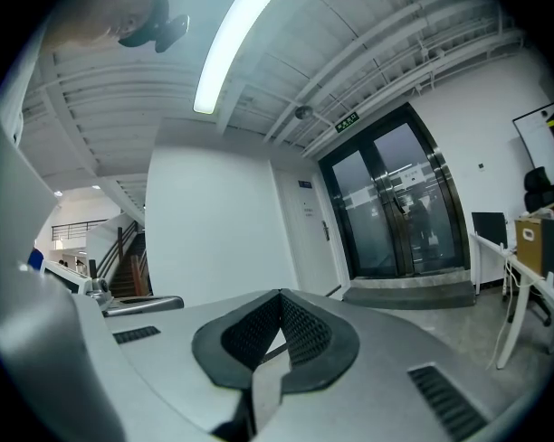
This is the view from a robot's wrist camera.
(1) Who is nearer to the camera, the spot at (234, 249) or the spot at (253, 202)?
Solution: The spot at (234, 249)
(2) Need the farther of the spot at (387, 209) and the spot at (245, 243) from the camera.
Solution: The spot at (387, 209)
(3) From where this photo was taken, how far away is the spot at (329, 104) in feet?
Solution: 4.8 feet
